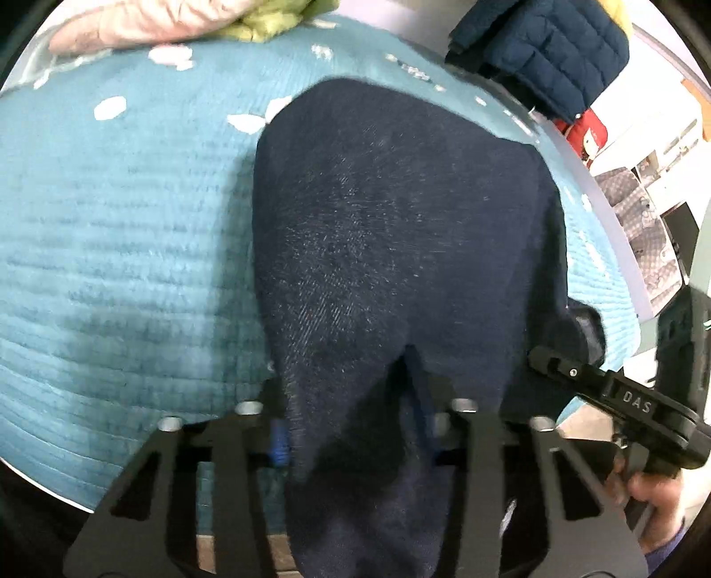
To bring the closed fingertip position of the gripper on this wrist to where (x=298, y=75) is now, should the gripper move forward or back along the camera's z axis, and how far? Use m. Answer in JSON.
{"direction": "forward", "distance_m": 0.155}

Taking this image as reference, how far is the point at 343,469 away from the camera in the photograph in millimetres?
99

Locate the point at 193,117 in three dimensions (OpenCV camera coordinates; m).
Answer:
(-0.155, -0.162, 0.189)

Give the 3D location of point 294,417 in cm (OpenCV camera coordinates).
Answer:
(-2.4, 5.1, 9.6)

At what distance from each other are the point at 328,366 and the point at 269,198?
8.2 centimetres

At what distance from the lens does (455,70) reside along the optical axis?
706 mm

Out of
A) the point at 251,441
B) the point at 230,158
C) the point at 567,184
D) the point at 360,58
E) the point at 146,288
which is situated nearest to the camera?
the point at 251,441

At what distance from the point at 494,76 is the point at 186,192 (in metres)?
1.001

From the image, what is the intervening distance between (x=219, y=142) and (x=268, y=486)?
9.87 inches

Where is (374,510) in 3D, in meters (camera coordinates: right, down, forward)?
(0.008, 0.101, 0.093)

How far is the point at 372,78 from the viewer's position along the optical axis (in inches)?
14.23

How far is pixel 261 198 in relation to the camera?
0.127 m

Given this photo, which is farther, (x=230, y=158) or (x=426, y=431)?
(x=230, y=158)

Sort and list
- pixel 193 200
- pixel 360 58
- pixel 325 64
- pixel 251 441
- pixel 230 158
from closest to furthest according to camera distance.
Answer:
1. pixel 251 441
2. pixel 193 200
3. pixel 230 158
4. pixel 325 64
5. pixel 360 58

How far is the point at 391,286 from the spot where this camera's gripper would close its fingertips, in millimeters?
39

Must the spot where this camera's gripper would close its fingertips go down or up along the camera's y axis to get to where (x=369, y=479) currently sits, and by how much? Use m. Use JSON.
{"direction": "down", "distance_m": 0.051}

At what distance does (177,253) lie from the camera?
0.141 meters

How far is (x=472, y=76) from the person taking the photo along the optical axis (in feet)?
2.495

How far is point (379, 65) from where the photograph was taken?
16.26 inches

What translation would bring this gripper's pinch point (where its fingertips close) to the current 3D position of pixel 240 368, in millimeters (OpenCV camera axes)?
(-61, 9, 2)

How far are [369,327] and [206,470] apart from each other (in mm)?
110

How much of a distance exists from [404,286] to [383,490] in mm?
98

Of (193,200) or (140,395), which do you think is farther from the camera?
(193,200)

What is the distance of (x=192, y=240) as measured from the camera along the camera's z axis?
5.86 inches

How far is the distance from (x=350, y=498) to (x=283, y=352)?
73mm

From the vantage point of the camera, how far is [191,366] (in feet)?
0.399

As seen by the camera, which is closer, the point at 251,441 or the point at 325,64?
the point at 251,441
